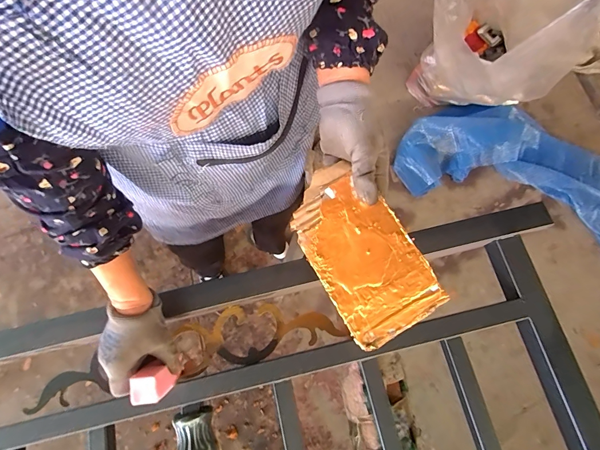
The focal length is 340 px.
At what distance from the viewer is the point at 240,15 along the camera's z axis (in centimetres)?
21.5

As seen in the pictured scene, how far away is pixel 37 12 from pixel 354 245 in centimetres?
30.7

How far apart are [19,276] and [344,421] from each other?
1.376m

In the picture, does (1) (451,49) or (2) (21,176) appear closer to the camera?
(2) (21,176)

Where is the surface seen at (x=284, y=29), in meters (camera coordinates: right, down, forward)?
(-0.011, -0.141, 0.243)

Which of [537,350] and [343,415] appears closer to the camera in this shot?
[537,350]

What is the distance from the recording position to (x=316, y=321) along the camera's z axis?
20.32 inches

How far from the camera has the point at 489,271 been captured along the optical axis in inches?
51.41

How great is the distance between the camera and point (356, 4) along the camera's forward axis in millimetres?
334

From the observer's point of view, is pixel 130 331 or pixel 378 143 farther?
pixel 130 331

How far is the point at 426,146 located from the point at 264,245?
2.664 ft

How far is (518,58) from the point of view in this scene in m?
1.041

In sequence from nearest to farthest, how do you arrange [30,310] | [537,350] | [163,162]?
[163,162]
[537,350]
[30,310]

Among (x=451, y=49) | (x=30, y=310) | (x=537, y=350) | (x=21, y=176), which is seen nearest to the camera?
(x=21, y=176)

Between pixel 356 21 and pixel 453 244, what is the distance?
359 millimetres

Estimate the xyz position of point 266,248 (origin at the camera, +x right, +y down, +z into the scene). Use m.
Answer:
(-0.117, 0.083, 1.175)

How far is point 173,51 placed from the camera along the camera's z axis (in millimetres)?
207

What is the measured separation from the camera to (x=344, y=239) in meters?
0.373

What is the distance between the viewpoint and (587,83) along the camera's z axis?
5.260 ft

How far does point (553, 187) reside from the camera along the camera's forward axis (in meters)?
1.407

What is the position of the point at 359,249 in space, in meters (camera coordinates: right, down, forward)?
(0.065, 0.027, 0.370)

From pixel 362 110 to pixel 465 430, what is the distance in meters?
1.252

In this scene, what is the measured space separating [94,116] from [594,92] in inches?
84.61
